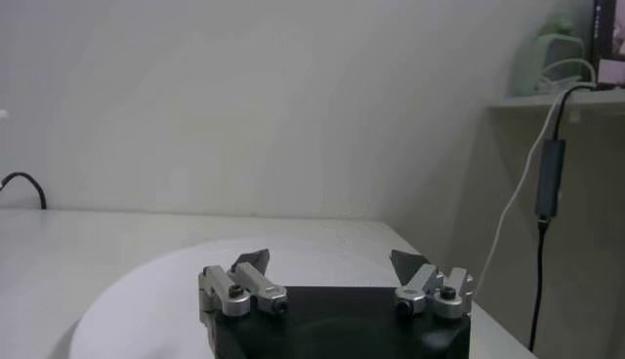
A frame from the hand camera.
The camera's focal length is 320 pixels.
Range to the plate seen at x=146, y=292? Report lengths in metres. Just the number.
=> 0.331
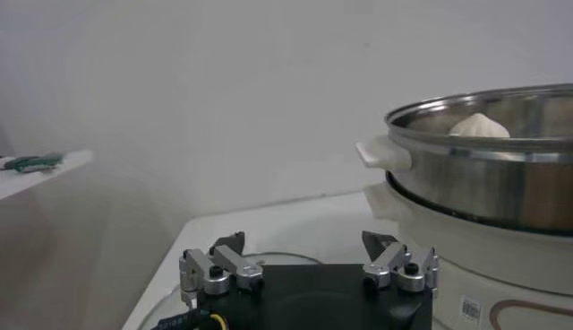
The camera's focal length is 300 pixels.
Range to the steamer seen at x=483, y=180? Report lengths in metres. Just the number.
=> 0.230
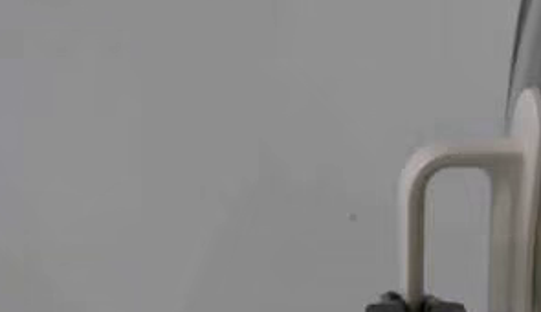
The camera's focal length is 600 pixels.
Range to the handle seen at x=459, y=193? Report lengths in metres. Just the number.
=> 0.534
